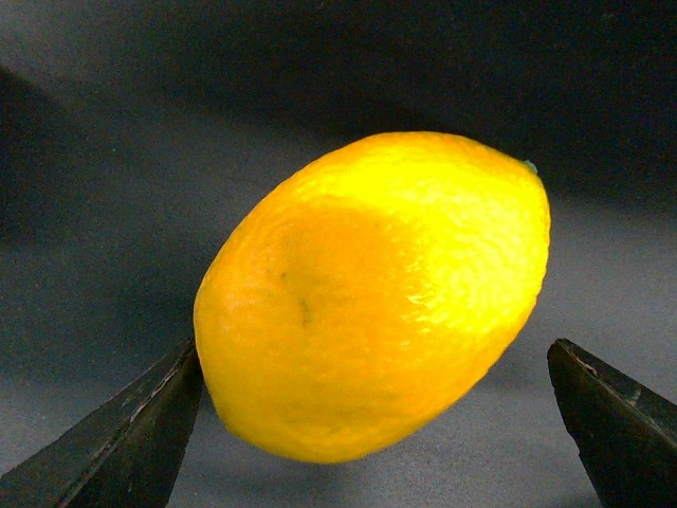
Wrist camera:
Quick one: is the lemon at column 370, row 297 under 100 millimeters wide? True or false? true
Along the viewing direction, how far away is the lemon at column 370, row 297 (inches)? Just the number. 2.8
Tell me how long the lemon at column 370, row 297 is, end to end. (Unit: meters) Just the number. 0.082
